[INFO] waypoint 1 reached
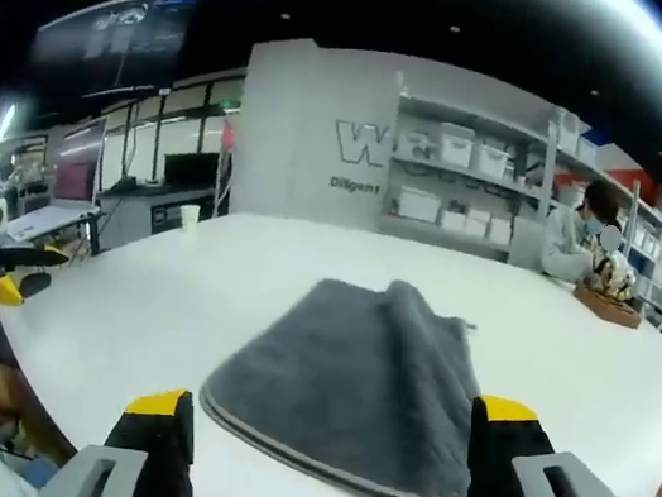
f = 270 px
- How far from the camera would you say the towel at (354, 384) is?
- 27 centimetres.
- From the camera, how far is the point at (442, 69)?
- 229 centimetres.
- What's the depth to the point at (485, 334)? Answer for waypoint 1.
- 43 centimetres.
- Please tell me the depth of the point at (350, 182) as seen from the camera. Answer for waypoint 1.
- 279 centimetres.
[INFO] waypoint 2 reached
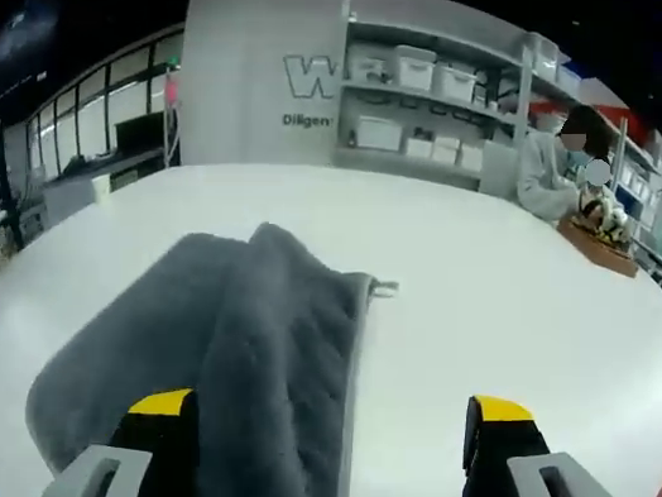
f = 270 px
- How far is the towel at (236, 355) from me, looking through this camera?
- 17 centimetres.
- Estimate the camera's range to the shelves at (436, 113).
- 226 centimetres.
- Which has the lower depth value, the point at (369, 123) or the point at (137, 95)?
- The point at (369, 123).
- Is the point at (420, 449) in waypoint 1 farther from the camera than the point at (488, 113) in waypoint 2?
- Nope.
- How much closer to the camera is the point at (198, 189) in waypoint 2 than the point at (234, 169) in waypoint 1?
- 203 centimetres.
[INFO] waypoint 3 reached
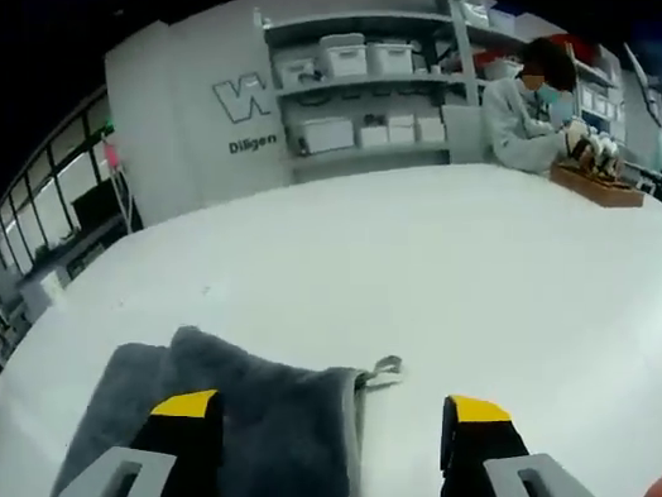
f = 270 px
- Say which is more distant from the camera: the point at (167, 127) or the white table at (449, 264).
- The point at (167, 127).
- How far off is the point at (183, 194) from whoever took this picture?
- 229 centimetres.
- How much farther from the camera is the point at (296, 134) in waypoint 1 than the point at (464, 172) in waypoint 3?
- 188 centimetres.
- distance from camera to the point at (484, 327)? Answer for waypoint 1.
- 46 centimetres.
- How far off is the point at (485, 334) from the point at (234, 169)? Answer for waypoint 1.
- 286 centimetres.
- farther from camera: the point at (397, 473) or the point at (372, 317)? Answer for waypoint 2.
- The point at (372, 317).
